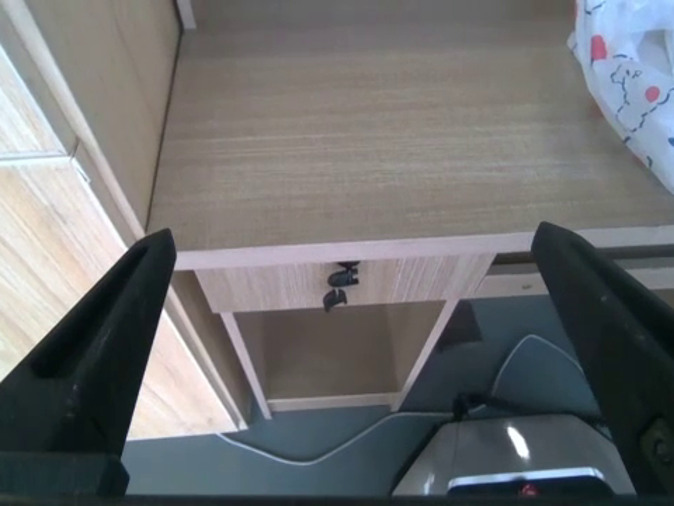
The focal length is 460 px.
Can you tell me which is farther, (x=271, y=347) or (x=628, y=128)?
(x=271, y=347)

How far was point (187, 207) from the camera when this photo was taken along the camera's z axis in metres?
0.400

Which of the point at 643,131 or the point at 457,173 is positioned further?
the point at 457,173

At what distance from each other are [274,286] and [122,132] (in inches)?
7.63

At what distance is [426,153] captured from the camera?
449 mm

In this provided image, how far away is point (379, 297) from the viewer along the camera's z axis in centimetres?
50.9

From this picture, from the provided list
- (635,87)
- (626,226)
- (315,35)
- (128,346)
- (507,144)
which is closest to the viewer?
(128,346)

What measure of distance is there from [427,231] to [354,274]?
0.252ft

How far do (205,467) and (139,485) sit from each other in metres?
0.141

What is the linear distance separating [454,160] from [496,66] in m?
0.164

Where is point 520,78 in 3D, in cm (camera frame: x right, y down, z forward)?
(20.2, -19.2, 52.3)

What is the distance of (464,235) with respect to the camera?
39.7 cm

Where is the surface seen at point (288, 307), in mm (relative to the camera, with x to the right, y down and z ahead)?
(-52, 59, 493)

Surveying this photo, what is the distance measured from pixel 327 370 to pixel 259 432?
21.3cm

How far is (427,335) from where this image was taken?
0.677m

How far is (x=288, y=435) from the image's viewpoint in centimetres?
98.1

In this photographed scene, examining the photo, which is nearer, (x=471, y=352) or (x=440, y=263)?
(x=440, y=263)

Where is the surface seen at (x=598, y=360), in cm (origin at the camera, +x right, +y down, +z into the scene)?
(5.7, 2.4, 10.3)

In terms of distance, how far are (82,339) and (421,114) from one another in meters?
0.446

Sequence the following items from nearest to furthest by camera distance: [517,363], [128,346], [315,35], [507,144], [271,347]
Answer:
[128,346] < [507,144] < [315,35] < [271,347] < [517,363]

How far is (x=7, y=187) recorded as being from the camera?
0.295 m

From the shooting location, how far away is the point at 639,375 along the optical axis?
90 mm

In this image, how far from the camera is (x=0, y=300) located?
411mm
